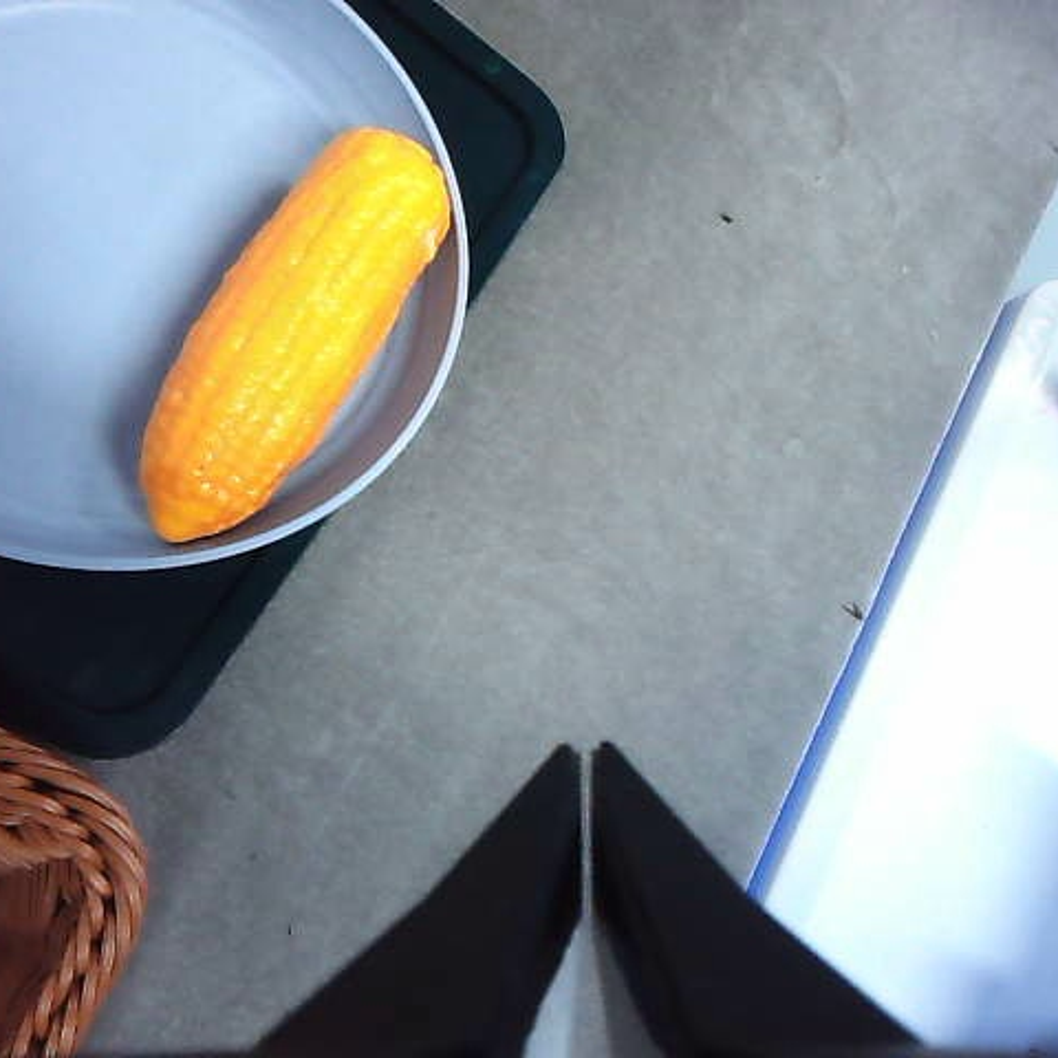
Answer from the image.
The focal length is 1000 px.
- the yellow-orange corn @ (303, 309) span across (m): 0.045
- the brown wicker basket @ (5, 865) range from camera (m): 0.251
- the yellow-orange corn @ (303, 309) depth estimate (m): 0.285
